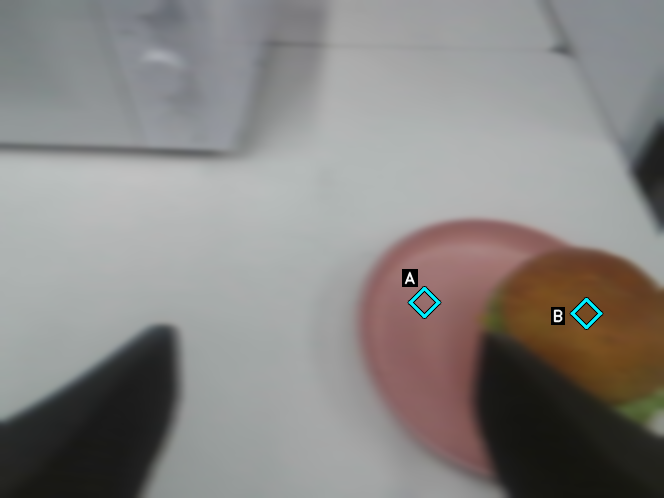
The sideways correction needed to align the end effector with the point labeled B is 5.6 inches right.
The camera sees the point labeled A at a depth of 16.3 inches.
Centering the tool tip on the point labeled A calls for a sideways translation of 3.1 inches right.
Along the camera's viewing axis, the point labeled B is 11.2 inches out.
